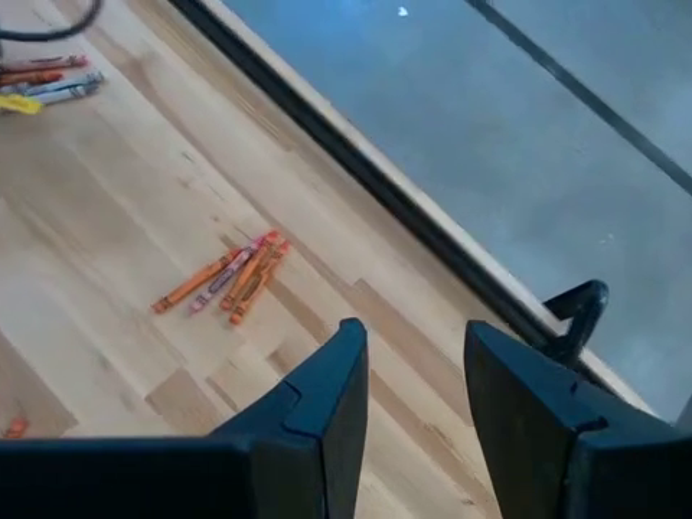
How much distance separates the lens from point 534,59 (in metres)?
1.751

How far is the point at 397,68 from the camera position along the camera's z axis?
165.5cm

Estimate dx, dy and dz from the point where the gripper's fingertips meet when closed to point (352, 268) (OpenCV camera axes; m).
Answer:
(-0.011, -0.010, 0.340)

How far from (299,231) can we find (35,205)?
0.234 metres

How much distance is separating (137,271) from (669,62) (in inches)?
88.73

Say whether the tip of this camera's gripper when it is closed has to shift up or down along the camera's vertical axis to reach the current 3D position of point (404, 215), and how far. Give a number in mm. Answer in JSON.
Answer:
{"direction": "up", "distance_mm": 62}

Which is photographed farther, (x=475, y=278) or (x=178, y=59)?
(x=178, y=59)

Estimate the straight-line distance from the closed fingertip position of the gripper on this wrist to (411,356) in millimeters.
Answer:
329

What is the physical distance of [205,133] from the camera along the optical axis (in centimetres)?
47.8

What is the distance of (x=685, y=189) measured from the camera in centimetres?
163.4

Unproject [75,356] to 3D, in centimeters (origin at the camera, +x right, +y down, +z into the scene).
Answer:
(-22.0, 8.0, 39.6)

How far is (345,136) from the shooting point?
47.9 centimetres

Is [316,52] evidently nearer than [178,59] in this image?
No

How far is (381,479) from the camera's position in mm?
390

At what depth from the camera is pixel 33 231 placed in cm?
42.6

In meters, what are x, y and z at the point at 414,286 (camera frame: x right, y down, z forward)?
(0.067, 0.026, 0.449)

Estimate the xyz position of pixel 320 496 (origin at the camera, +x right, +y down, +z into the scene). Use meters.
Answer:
(-0.003, 0.028, 0.056)

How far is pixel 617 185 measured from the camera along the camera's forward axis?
160.3 centimetres

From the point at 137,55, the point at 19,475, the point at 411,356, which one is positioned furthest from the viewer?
the point at 137,55

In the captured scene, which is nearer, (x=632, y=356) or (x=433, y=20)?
(x=632, y=356)

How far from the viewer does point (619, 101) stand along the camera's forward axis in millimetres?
1737

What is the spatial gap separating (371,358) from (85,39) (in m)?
0.436

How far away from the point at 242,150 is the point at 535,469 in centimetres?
45.1

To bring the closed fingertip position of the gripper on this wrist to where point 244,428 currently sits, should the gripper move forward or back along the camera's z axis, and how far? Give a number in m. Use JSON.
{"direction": "back", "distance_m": 0.049}

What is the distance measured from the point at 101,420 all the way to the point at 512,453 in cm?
38.9

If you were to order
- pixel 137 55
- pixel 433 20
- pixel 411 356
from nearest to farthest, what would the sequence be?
pixel 411 356 < pixel 137 55 < pixel 433 20

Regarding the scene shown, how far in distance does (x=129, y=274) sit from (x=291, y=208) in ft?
0.513
